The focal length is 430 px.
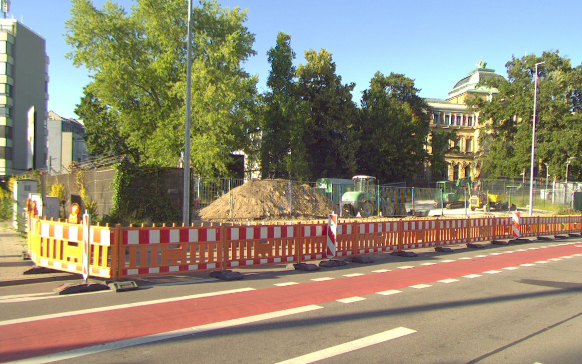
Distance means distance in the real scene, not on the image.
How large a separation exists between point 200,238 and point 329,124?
134ft

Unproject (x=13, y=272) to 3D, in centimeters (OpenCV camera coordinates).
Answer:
(-548, 172, 848)

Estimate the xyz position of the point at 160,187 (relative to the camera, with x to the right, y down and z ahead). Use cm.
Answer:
(-435, 16, 1441)

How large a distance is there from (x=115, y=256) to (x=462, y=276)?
8.07 m

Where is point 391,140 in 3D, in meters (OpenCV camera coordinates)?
(11.38, -4.55, 49.69)

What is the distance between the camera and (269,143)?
4548cm

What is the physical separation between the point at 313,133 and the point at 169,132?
17.4 m

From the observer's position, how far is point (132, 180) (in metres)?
13.7

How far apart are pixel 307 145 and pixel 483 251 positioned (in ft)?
130

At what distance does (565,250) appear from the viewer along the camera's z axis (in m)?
14.7

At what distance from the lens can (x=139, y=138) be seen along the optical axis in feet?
135

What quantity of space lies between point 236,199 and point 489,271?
1434cm

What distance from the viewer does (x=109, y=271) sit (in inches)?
317

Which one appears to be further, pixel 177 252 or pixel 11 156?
pixel 11 156

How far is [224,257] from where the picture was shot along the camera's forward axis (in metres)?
11.1

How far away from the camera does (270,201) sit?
22.4 metres

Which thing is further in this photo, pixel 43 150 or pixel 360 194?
pixel 43 150

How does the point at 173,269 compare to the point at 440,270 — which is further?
the point at 440,270

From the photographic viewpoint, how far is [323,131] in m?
49.3

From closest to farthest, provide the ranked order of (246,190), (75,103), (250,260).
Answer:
(250,260)
(246,190)
(75,103)

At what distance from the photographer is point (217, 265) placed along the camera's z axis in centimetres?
907

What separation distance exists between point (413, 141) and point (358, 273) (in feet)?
139

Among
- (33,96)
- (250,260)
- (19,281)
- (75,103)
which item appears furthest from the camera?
(33,96)
